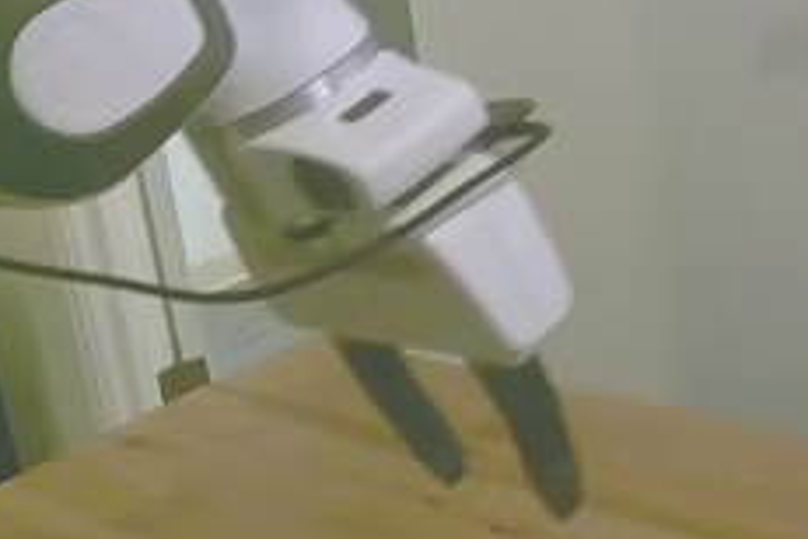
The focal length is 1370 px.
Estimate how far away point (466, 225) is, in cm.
50.6
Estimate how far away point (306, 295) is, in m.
0.631
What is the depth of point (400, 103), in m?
0.523
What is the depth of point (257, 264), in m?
0.651
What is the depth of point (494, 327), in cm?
51.3
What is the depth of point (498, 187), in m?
0.516
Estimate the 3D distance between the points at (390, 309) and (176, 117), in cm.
13.7
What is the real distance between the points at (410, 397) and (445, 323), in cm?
11.8
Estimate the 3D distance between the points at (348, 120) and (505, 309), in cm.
9.3
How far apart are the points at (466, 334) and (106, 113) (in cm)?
16.3
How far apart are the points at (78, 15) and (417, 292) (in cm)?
17.1
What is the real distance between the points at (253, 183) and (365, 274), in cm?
6.5
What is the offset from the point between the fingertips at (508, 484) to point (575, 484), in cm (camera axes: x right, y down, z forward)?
2.9, -0.9, -3.9
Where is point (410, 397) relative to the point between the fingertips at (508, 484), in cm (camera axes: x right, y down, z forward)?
-4.7, -3.8, 1.4
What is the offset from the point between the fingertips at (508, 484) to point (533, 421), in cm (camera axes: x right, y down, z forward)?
1.1, -4.0, -6.3
